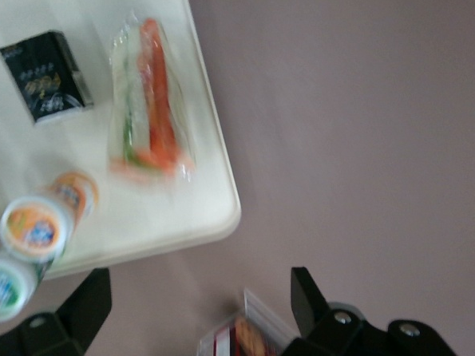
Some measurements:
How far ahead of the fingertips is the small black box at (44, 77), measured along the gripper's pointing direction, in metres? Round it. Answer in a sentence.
In the gripper's forward direction, the gap from the tips to the small black box at (44, 77) measures 0.13 metres.
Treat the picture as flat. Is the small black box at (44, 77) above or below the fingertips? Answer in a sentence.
In the picture, the small black box at (44, 77) is above the fingertips.
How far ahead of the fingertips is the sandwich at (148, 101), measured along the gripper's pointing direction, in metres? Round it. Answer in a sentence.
In the gripper's forward direction, the gap from the tips to the sandwich at (148, 101) measures 0.12 metres.
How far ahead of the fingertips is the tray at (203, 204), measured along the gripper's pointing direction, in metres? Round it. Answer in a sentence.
In the gripper's forward direction, the gap from the tips to the tray at (203, 204) measures 0.19 metres.
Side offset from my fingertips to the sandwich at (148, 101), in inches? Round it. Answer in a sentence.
Compared with the fingertips, the sandwich at (148, 101) sits off to the side by 2 inches to the left.
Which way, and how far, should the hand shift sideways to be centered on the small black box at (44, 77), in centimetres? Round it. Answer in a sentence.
The side offset from the fingertips to the small black box at (44, 77) works out to 15 centimetres to the left.
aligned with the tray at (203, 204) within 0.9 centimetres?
no
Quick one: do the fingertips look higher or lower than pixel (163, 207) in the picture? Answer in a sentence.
The fingertips are lower in the picture.
